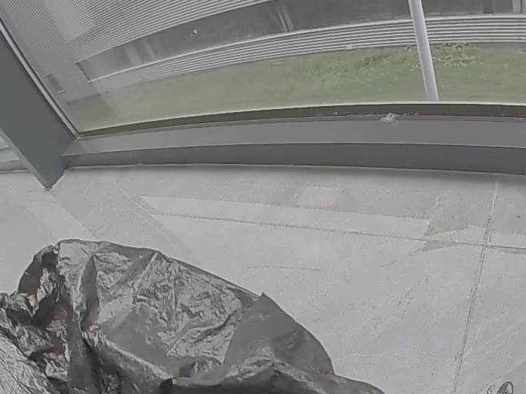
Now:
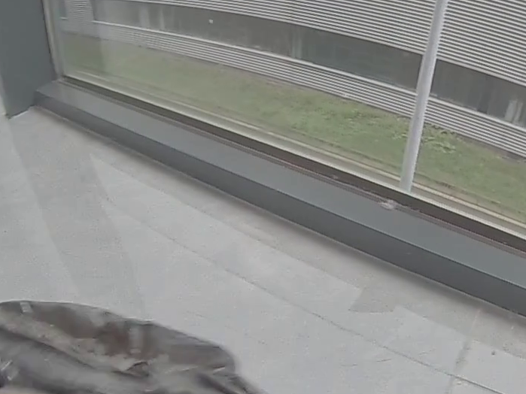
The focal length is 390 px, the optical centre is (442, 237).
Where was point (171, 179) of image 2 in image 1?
[204, 172]
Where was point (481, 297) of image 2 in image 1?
[498, 171]
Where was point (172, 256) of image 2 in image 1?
[223, 230]
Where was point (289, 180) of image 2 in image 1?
[300, 131]
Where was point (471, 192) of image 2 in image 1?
[460, 80]
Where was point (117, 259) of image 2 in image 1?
[179, 250]
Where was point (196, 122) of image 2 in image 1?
[208, 116]
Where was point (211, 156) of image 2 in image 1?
[229, 139]
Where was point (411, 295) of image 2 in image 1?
[433, 189]
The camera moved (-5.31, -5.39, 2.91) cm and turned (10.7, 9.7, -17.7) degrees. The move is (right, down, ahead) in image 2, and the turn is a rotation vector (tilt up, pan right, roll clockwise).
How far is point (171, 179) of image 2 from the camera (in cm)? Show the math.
Match in image 1: (204, 172)
Lens distortion: too large to triangulate
Estimated depth: about 55.5 cm
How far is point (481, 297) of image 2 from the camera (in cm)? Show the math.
Match in image 1: (498, 171)
Lens distortion: small
With the camera's turn undone = (498, 171) rotated by (-10.7, -9.7, 17.7) degrees = (438, 253)
Disparity in y = 253 - 297 = -44 px
Pixels from centre = 253 - 237 = 16 px
Depth = (focal length * move down - pixels from centre * move ahead) / disparity = (390 * (-5.39) - 16 * 2.91) / (-44) = (-2102.1 - 46.56) / (-44) = -2148.66 / (-44) = 48.8 cm
